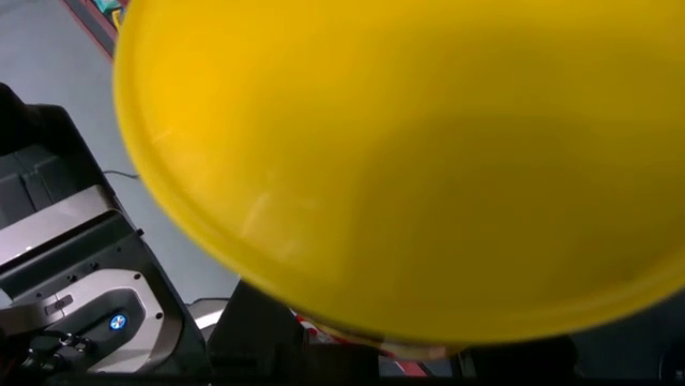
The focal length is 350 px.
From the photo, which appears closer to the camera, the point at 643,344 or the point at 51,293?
the point at 643,344

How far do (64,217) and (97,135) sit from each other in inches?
52.04

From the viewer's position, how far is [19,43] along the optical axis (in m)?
1.847

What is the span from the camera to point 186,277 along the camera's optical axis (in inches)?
46.53

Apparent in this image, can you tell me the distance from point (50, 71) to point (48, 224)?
179.5 cm

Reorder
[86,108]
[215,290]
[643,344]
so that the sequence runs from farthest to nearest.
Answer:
[86,108]
[215,290]
[643,344]

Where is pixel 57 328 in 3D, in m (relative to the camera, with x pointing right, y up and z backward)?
(-0.312, -0.149, -0.387)

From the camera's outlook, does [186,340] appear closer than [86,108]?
Yes

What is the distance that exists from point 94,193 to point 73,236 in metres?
0.060

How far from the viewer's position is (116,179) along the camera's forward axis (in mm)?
1408

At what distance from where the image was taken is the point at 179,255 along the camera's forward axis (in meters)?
1.222

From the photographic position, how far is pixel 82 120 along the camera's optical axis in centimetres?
156.9

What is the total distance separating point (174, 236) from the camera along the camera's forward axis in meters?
1.271

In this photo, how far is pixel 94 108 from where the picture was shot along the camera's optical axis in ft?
5.253

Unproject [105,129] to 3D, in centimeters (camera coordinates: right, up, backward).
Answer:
(-103.2, 28.2, -153.9)

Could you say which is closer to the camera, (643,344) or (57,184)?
(643,344)

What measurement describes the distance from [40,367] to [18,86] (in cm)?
195.2

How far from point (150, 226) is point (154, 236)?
0.047 metres

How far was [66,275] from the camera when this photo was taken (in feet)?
1.414

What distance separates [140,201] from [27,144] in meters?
0.919

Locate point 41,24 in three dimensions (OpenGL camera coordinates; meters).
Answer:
(-1.622, 0.918, -1.905)

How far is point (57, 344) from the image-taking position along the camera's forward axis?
375 millimetres

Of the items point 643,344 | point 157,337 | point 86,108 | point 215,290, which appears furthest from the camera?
point 86,108
